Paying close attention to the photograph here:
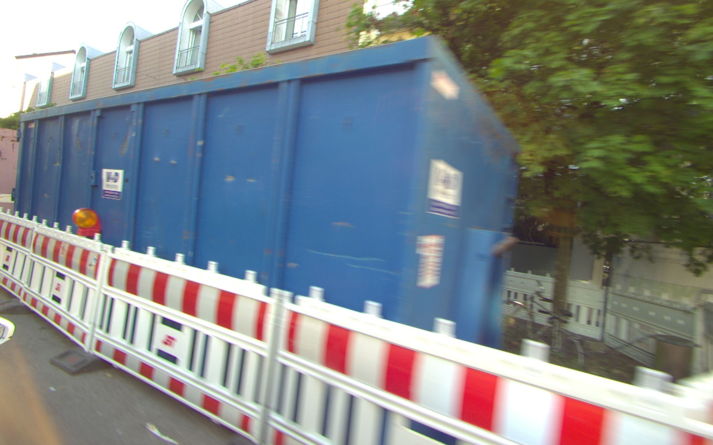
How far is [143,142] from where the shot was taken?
3497mm

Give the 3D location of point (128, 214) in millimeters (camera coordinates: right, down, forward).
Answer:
(-2229, -165, 3559)

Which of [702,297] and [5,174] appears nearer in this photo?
[702,297]

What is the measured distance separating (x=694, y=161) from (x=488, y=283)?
2.52 metres

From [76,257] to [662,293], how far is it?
7742 millimetres

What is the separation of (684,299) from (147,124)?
6.63 meters

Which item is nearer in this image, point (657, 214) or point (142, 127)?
point (142, 127)

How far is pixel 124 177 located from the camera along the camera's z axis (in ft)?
11.7

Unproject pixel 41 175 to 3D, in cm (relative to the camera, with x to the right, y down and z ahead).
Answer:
(-438, -76, 507)

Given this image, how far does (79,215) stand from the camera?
3876 millimetres

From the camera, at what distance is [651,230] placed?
451 centimetres

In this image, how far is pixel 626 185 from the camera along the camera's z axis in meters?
3.59

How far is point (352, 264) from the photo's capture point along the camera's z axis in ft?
7.08

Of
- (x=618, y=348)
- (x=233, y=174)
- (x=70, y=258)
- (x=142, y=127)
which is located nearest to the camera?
(x=233, y=174)

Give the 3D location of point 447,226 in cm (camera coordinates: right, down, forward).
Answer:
(56, -4, 231)

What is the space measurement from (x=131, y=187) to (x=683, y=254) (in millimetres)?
7126

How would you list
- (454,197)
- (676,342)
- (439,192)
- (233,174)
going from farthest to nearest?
(676,342)
(233,174)
(454,197)
(439,192)

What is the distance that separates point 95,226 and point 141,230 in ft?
3.21

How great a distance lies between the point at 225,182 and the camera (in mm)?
2836

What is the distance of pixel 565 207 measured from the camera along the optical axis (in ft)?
17.7

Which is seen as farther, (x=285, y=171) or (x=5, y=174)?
(x=5, y=174)

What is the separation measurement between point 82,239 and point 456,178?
12.7ft

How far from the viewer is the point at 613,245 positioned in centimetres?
596
